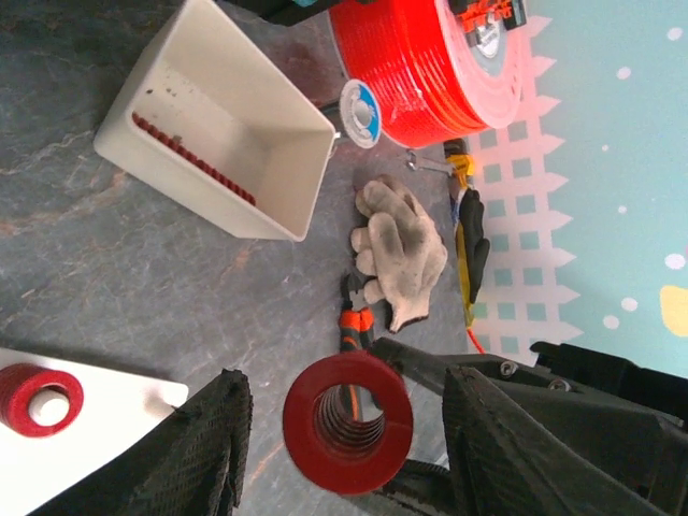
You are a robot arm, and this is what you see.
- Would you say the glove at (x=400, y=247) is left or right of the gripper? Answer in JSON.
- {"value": "right"}
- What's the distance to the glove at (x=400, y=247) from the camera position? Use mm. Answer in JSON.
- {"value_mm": 469}
